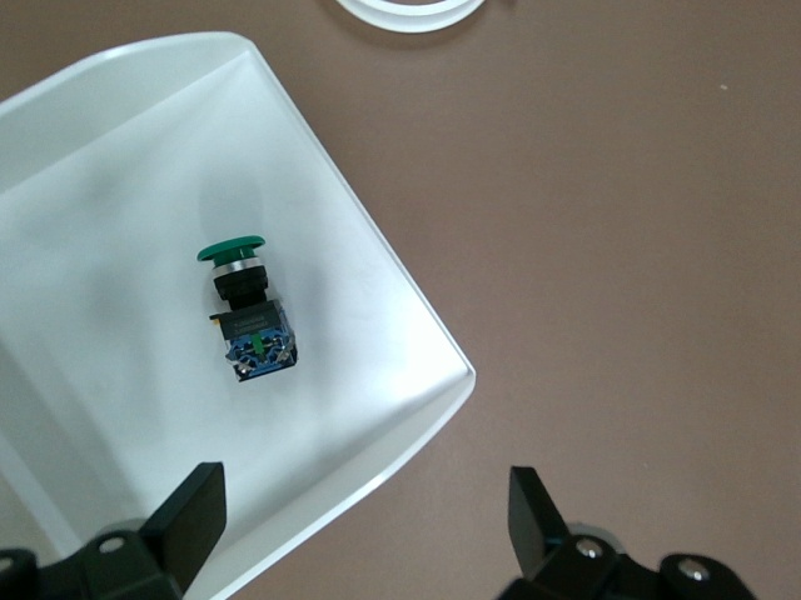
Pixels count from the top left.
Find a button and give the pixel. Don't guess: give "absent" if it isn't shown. (245,311)
